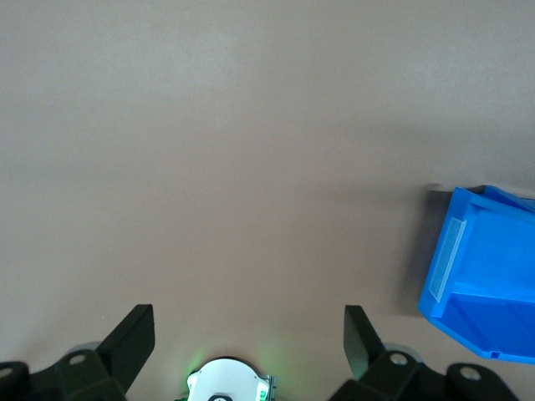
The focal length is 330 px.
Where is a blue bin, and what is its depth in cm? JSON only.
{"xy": [478, 294], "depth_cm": 62.4}
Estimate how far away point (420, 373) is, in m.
0.100
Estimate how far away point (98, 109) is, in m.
0.567
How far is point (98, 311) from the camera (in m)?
0.719
